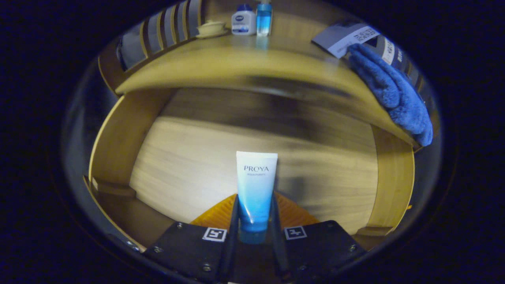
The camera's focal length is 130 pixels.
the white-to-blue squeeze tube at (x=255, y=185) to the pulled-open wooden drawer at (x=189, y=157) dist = 117 mm
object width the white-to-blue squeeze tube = 36 mm
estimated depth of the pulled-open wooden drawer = 177 mm
